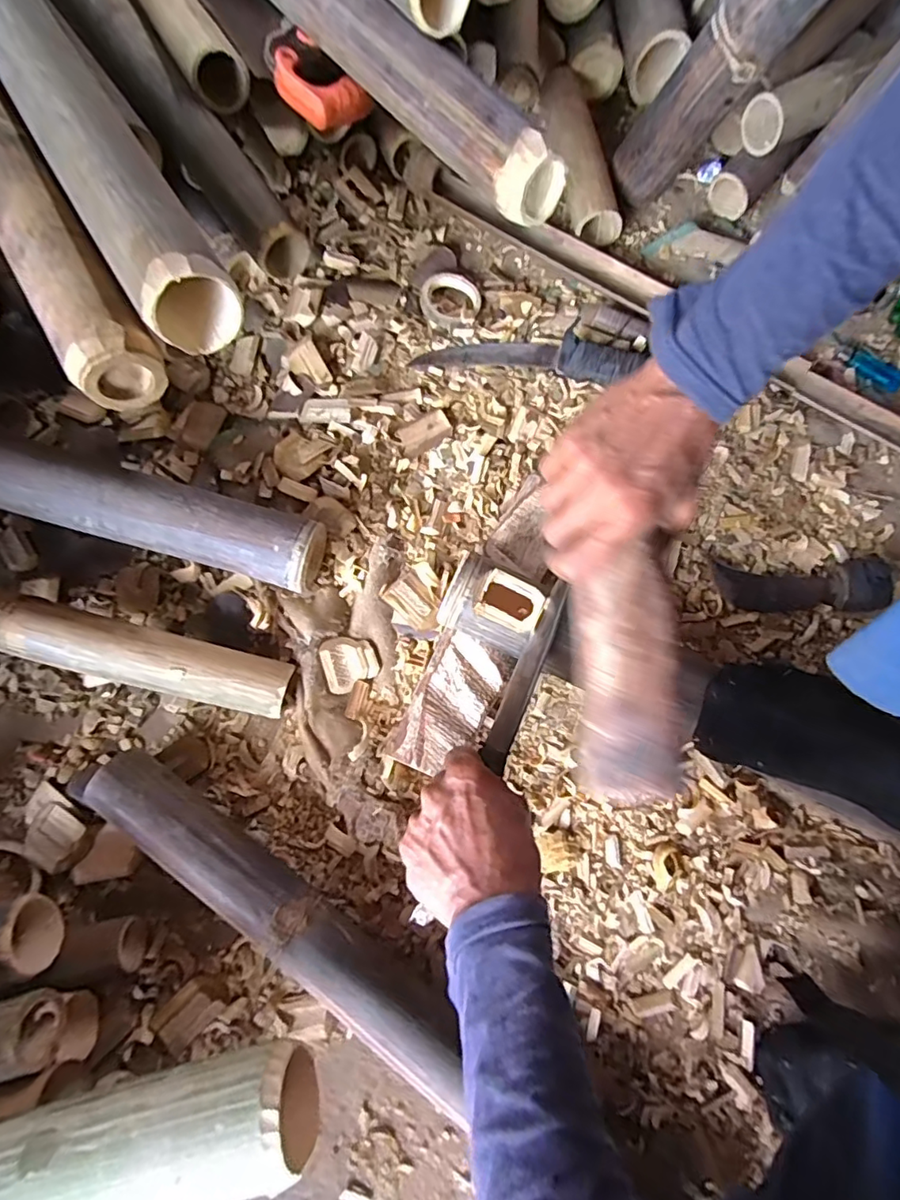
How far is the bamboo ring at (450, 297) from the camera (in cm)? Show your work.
Endpoints: (418, 301), (482, 301)
True size ≈ 7.8 cm
Size in the image = 482 - 418 = 64 px
Focal length ≈ 550 px
Depth = focal length * true size / size in the image = 550 * 7.8 / 64 = 67.0 cm
